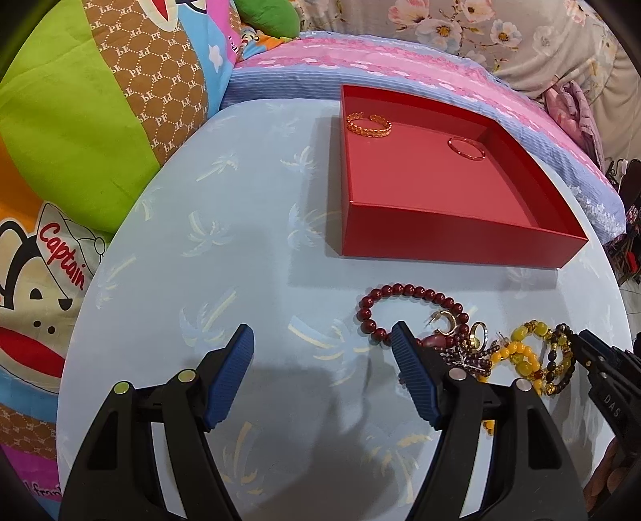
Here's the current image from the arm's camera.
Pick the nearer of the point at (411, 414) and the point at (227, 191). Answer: the point at (411, 414)
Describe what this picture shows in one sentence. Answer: A black gripper with blue pads reaches over a pale blue patterned table holding a red open box with two rings in it and a pile of beaded jewelry, with colorful bedding behind.
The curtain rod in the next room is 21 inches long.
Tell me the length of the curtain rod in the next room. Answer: The curtain rod is 21 inches long.
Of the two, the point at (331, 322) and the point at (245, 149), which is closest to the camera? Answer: the point at (331, 322)
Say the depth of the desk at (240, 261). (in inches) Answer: 6.5 in
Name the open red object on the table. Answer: A box
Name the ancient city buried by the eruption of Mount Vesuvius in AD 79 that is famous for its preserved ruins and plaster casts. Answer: Pompeii
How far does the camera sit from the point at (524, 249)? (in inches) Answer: 5.7 in
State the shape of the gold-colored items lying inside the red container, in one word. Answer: Round
